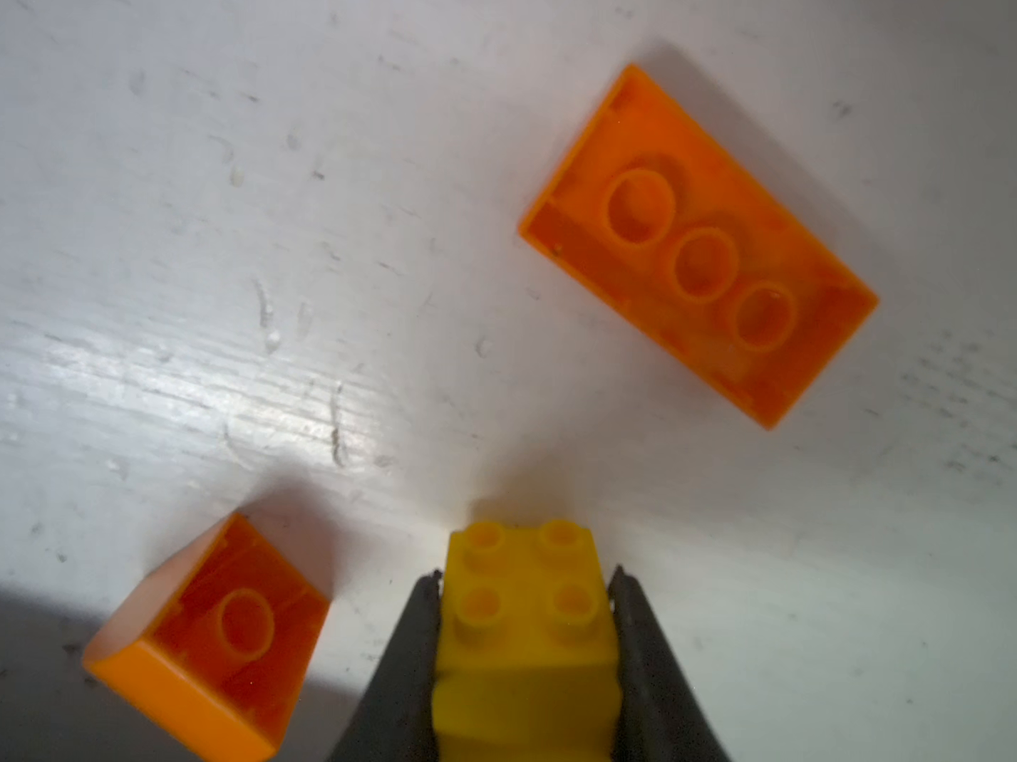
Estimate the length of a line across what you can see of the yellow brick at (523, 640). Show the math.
Actual span: about 2.9 cm
Edge pixels: (439, 642), (616, 639)
Span in pixels = sqrt((616 - 439)^2 + (642 - 639)^2) = 177 px
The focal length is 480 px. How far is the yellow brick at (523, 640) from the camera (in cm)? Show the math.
Depth = focal length * actual span / span in pixels = 480 * 2.9 / 177 = 7.9 cm
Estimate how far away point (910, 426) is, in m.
0.12
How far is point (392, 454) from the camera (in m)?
0.11
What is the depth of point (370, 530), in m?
0.11
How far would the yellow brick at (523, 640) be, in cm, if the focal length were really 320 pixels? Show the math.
Depth = focal length * actual span / span in pixels = 320 * 2.9 / 177 = 5.2 cm
